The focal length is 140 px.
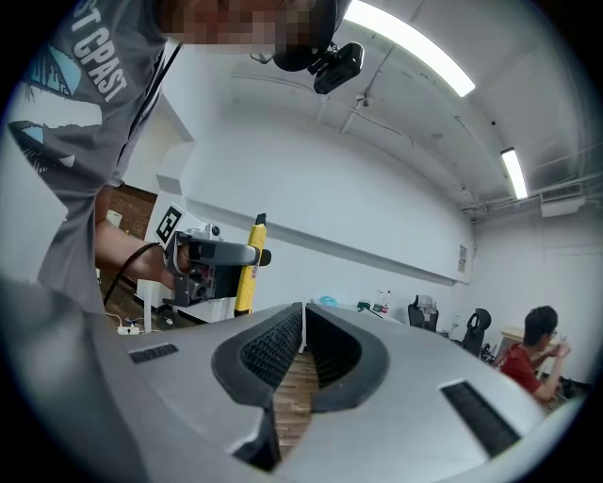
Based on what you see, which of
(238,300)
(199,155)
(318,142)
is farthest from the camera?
(318,142)

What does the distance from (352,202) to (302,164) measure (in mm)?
754

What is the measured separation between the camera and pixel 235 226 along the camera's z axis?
1.528 metres

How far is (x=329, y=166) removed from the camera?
1642mm

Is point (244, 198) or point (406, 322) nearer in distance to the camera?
point (244, 198)

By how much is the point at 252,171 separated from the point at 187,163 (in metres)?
0.752

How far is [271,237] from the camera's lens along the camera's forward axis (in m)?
1.578

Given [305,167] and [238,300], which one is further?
[305,167]

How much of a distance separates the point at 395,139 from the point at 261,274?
2508 mm

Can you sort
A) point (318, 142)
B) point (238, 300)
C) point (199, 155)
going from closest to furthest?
point (238, 300) < point (199, 155) < point (318, 142)

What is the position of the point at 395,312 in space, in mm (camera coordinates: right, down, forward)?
(1383, 1117, 1796)

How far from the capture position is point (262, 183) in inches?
58.32

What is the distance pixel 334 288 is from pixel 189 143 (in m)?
2.430

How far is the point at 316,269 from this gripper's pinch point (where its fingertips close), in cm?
157.2

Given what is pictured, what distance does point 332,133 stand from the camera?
66.70 inches

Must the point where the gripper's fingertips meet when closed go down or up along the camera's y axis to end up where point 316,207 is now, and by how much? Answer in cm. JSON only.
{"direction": "up", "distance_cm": 40.8}

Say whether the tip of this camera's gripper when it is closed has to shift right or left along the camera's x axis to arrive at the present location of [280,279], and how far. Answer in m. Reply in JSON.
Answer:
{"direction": "left", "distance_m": 0.257}

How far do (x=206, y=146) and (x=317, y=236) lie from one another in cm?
176.9

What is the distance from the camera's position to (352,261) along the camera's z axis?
172.3 centimetres

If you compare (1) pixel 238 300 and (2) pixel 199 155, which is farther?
(2) pixel 199 155

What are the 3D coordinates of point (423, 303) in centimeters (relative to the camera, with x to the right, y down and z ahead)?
(172.2, 92.8, 158.8)

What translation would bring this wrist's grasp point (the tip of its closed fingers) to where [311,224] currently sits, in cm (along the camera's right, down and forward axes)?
(9.2, -20.3, 143.9)

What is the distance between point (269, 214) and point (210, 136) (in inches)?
53.04

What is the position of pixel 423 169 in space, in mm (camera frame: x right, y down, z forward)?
(2026, -1173, 1848)

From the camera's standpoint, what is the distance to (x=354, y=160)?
172.0cm

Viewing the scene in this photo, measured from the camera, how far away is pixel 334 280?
5.490 feet

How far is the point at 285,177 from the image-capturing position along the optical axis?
1.532 metres
